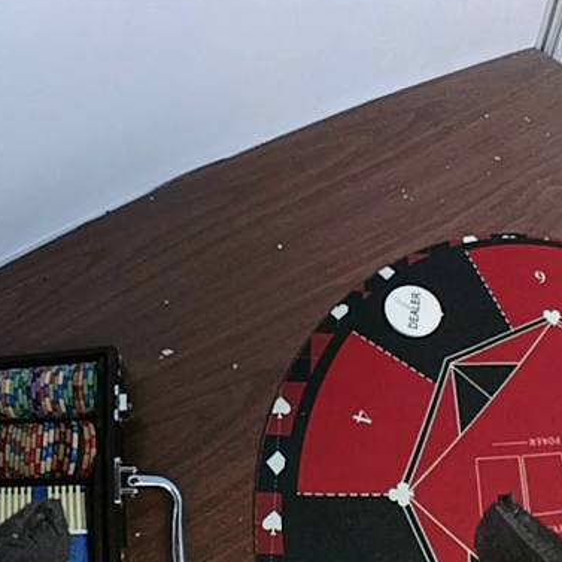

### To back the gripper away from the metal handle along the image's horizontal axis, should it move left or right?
right

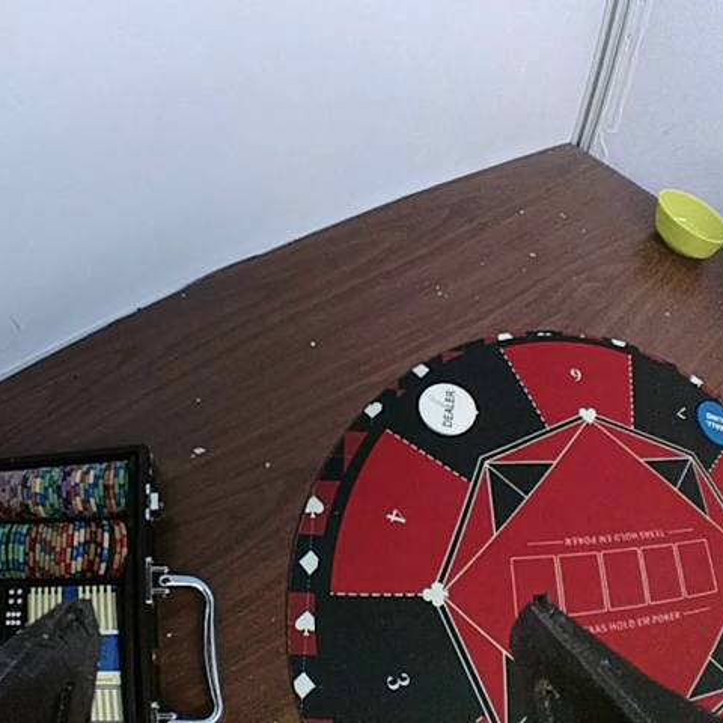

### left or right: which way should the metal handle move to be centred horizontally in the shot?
right

